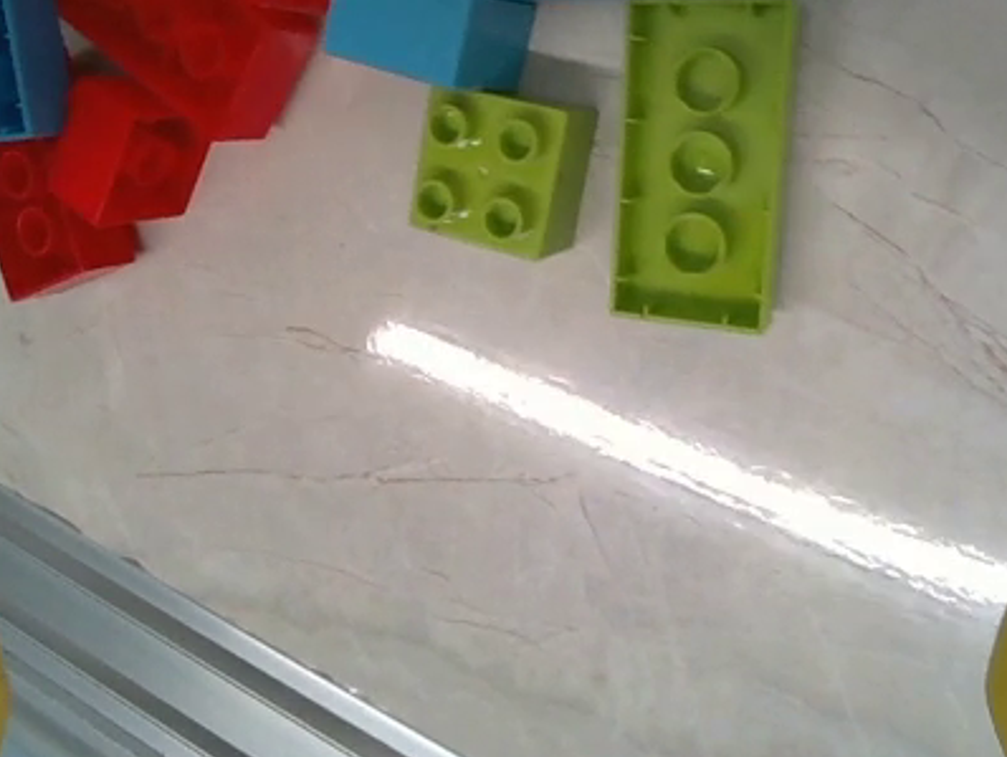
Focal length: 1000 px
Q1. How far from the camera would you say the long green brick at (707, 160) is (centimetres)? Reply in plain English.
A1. Relative to the camera, the long green brick at (707, 160) sits at a depth of 19.7 centimetres.

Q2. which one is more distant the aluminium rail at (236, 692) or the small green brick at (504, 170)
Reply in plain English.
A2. Of the pair the aluminium rail at (236, 692) and the small green brick at (504, 170), the one farther out is the aluminium rail.

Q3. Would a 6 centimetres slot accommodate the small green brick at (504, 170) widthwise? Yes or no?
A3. yes

